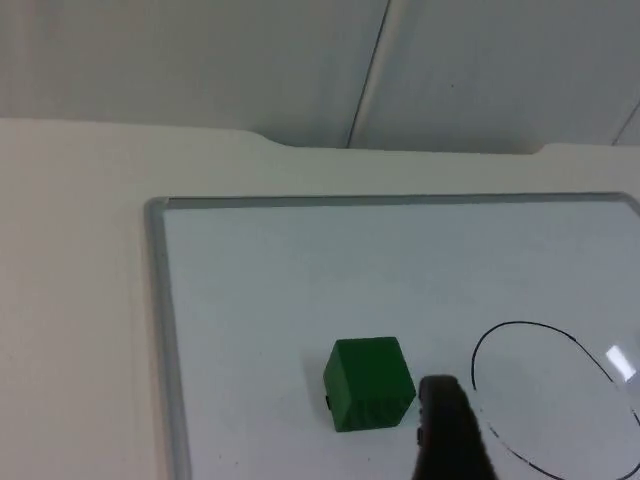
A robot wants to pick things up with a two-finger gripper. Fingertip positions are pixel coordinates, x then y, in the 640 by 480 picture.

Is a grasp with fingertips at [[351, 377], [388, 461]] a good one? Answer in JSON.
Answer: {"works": false, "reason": "finger_hits_object"}

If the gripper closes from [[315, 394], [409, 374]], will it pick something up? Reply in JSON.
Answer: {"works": true}

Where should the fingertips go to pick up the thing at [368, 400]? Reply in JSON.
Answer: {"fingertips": [[319, 392], [408, 385]]}

